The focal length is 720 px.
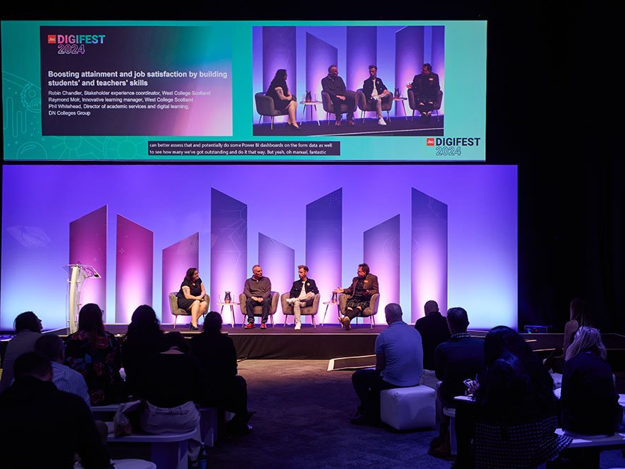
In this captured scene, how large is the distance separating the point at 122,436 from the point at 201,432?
1069 mm

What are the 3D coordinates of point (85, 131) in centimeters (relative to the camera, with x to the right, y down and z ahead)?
(-289, -131, 921)

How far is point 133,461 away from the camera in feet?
11.0

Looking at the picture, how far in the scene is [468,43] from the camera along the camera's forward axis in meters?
9.24

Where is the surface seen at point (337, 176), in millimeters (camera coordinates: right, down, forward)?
(350, -807, 9999)

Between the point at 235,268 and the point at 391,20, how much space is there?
3.89 m

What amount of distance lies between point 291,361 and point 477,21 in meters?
4.84

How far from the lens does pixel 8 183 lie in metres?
9.87

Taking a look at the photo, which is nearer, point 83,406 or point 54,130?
point 83,406

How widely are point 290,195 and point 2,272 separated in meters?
4.05

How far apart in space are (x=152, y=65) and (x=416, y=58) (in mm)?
3365

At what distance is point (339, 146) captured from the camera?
30.4 feet

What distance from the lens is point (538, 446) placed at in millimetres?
3129

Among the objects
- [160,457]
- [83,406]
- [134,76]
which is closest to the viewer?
[83,406]

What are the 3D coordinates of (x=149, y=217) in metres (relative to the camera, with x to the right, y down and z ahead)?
(-2.25, -0.23, 9.98)

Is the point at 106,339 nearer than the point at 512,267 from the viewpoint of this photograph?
Yes

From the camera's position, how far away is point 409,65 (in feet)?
30.6

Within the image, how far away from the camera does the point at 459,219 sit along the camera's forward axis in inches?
392

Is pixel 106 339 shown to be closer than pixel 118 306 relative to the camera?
Yes

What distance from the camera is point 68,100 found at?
30.0 ft

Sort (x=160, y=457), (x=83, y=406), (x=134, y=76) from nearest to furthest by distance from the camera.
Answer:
(x=83, y=406), (x=160, y=457), (x=134, y=76)

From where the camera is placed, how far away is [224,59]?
363 inches

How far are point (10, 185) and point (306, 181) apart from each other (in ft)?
13.3
